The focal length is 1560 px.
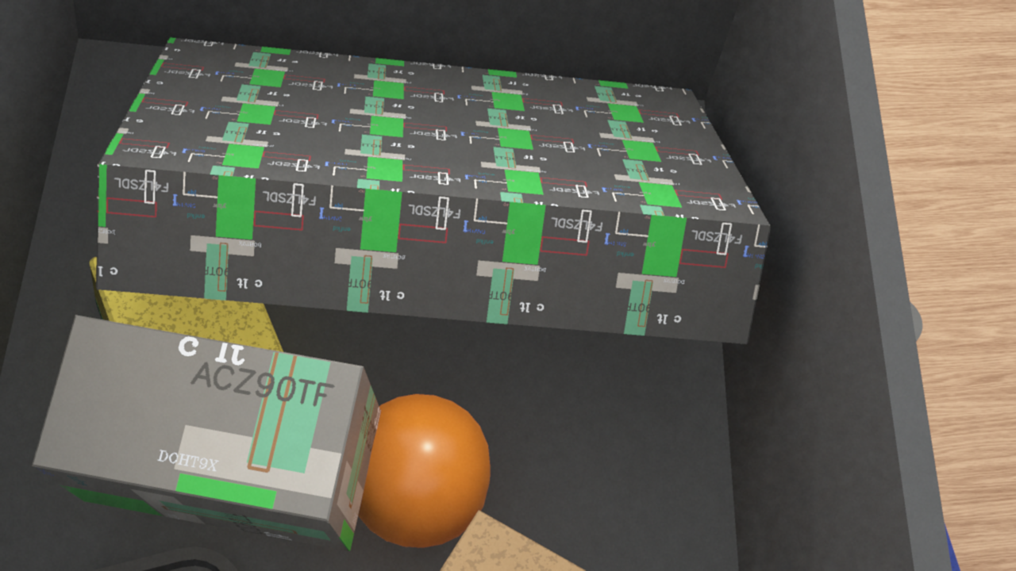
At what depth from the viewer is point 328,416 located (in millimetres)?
639

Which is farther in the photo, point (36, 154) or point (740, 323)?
point (36, 154)

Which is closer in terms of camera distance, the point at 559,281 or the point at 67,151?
the point at 559,281

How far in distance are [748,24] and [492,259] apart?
0.824 ft

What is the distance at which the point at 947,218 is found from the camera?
211.7 cm

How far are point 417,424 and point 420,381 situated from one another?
9.7cm

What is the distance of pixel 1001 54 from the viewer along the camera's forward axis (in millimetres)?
2309

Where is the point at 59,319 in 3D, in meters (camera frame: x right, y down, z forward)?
(-0.231, 0.018, 0.801)

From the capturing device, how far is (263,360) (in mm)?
647

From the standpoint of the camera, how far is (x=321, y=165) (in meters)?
0.69

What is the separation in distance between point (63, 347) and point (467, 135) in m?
0.23

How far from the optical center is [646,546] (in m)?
0.77

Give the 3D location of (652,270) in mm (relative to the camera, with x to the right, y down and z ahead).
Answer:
(64, -7, 692)

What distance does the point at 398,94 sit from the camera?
0.80 meters

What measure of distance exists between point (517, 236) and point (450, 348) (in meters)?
0.15

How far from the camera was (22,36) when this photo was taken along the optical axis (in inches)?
30.02

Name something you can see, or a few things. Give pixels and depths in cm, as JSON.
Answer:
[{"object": "box", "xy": [428, 194], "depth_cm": 67.2}]

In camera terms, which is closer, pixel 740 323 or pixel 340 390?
pixel 340 390
